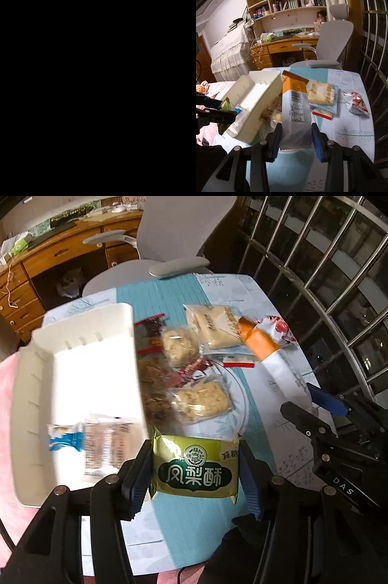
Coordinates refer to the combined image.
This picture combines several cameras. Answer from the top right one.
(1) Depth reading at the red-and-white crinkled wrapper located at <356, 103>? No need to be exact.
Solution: 0.23 m, roughly.
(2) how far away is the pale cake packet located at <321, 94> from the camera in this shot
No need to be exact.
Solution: Approximately 0.30 m.
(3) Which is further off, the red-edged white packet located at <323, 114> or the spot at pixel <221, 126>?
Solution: It's the red-edged white packet located at <323, 114>.
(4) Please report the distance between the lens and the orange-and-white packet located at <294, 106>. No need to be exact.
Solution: 0.11 m, roughly.
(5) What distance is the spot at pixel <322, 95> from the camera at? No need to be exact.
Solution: It's about 0.30 m away.
